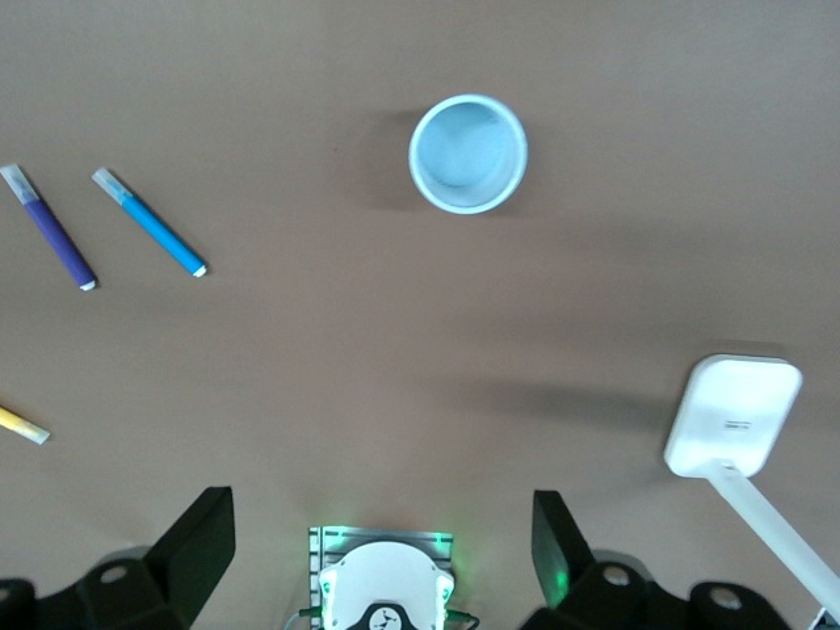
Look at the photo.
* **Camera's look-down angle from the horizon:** 66 deg
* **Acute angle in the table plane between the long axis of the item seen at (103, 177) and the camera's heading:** 40 deg
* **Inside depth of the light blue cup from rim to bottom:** 0.09 m
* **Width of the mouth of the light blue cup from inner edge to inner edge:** 0.08 m
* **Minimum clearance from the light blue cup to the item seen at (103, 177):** 0.24 m
